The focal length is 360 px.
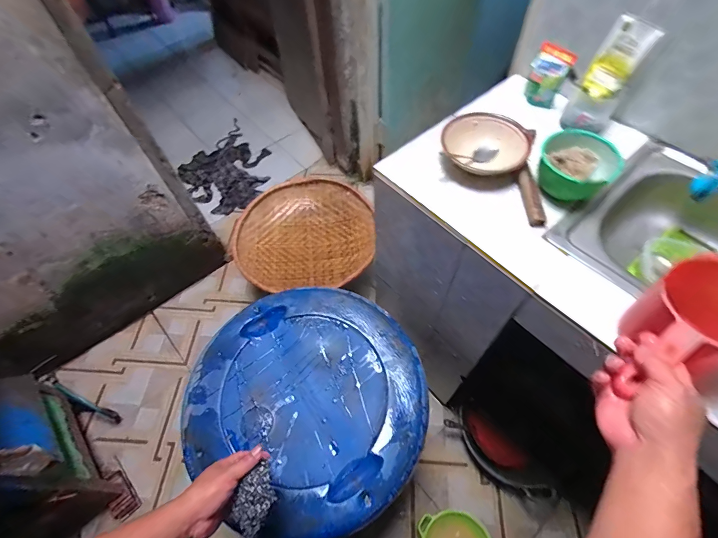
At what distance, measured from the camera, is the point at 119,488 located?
1.118 meters

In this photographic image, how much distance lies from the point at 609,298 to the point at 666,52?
478 mm

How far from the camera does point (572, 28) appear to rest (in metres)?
0.731

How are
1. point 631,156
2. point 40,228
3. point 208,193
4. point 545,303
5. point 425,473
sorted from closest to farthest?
1. point 545,303
2. point 631,156
3. point 40,228
4. point 425,473
5. point 208,193

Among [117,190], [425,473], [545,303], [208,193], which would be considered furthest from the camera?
[208,193]

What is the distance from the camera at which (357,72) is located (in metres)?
1.455

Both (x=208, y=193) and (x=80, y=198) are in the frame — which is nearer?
(x=80, y=198)

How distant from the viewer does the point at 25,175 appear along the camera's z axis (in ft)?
3.054

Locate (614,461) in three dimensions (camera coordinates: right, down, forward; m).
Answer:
(0.247, 0.186, 0.346)

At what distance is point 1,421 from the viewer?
0.950 m

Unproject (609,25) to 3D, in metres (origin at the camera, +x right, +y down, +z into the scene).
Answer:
(0.483, -0.469, 0.690)

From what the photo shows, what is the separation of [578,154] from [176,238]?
1.327m

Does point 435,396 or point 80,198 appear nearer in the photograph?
point 80,198

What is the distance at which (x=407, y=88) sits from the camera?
5.338 ft

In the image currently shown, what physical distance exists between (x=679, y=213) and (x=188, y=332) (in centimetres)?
163.3

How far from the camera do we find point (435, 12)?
1426 mm

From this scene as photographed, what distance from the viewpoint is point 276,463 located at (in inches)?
28.41

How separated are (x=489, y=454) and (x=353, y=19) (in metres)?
1.613

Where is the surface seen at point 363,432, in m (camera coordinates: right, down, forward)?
(0.010, 0.348, 0.760)

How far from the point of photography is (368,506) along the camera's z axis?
68.9cm

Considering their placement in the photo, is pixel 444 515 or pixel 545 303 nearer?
pixel 545 303

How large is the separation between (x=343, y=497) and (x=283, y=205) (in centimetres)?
112.8

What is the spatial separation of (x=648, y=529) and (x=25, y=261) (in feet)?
4.771
